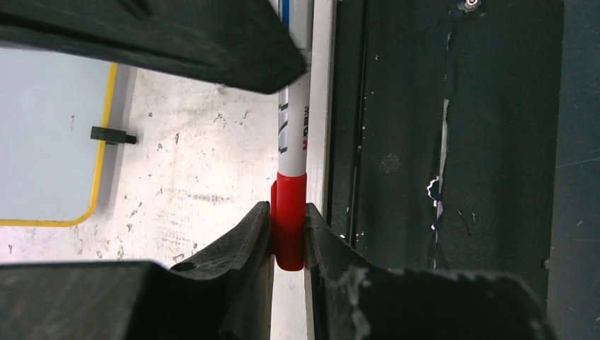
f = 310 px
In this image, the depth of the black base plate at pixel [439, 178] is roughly two hundred thirty millimetres.
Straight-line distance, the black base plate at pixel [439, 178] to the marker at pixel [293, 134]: one hundred sixty-nine millimetres.
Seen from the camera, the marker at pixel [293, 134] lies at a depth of one hundred millimetres.
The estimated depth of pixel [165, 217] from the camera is three hundred fourteen millimetres.
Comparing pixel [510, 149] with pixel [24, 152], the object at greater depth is pixel [24, 152].
